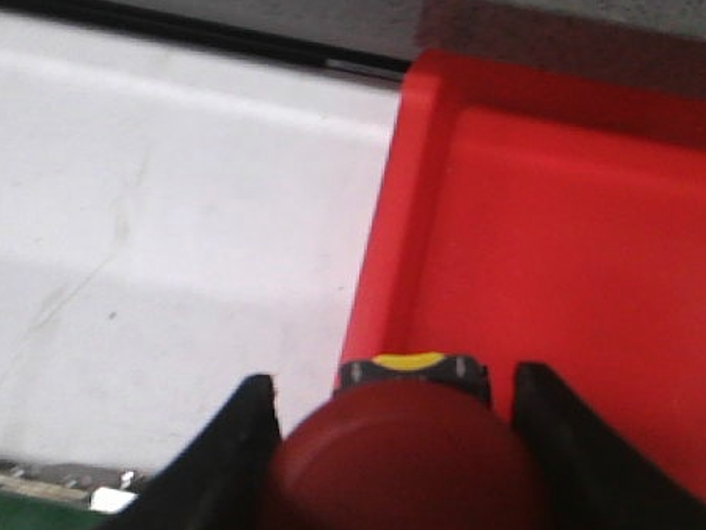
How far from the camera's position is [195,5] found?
0.985 ft

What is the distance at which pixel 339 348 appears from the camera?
30.2 centimetres

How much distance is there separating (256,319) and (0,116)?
0.138 metres

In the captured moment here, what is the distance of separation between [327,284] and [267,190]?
47 mm

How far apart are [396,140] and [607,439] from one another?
0.703 ft

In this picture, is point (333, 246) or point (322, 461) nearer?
point (322, 461)

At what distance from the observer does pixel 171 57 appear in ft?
1.091

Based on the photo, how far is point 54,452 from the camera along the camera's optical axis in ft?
0.961

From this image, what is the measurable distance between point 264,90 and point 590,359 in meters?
0.174

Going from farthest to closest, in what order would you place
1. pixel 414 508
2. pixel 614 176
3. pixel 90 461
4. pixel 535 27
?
pixel 614 176
pixel 90 461
pixel 535 27
pixel 414 508

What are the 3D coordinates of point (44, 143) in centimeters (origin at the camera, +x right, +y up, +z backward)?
(-12.7, 5.0, -32.4)

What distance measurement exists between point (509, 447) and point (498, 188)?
0.233 metres

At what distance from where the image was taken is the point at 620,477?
8.2cm

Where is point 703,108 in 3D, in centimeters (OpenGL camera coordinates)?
(13.2, 5.9, -28.4)

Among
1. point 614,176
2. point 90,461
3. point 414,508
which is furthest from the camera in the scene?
point 614,176

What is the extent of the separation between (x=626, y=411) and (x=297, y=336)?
129 mm

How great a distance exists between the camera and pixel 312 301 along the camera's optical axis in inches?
12.08

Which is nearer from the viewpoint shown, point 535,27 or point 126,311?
point 535,27

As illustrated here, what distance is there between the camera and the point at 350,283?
0.309 metres

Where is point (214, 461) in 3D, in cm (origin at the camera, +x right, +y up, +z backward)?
(-1.5, -2.2, -8.9)

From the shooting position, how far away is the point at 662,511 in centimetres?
7.5

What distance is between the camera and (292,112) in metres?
0.326

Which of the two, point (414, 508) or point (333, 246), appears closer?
point (414, 508)
